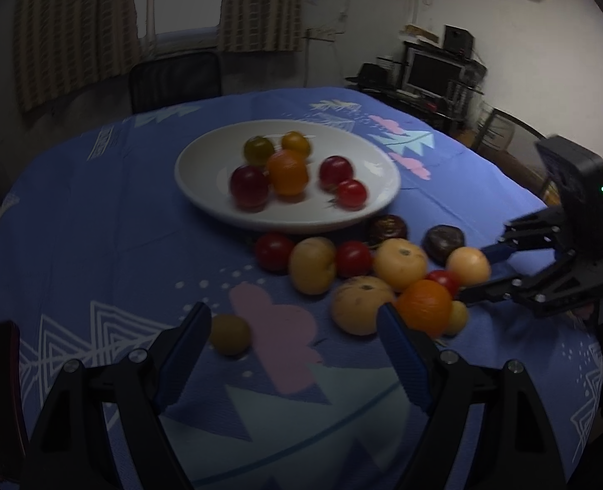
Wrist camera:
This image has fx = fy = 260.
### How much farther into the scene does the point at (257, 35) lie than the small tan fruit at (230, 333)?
780 mm

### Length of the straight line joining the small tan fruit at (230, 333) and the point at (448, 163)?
438 mm

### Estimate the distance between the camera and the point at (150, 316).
157 mm

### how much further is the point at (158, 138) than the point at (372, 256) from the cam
169 mm

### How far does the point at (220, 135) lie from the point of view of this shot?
319 mm

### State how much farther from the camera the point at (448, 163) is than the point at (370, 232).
160 mm

